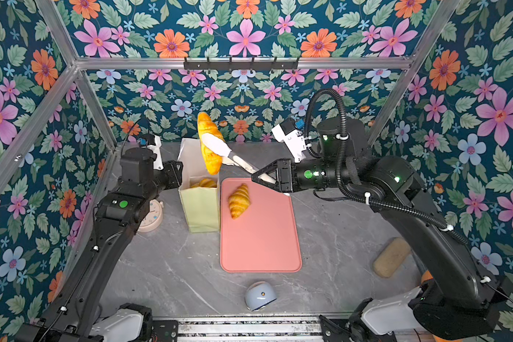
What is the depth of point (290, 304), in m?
0.814
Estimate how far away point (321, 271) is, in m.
0.874
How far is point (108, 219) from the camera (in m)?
0.495
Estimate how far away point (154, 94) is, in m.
1.068
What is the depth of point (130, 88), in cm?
105.1
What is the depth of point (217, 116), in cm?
116.4
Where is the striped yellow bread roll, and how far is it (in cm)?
(205, 182), 94.9 cm
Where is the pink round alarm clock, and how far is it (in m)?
(151, 222), 0.951 m
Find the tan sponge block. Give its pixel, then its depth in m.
(384, 265), 0.864 m
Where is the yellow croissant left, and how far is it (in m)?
(239, 199), 0.985 m
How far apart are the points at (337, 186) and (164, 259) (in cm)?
66.7
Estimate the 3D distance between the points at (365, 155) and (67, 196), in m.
0.964
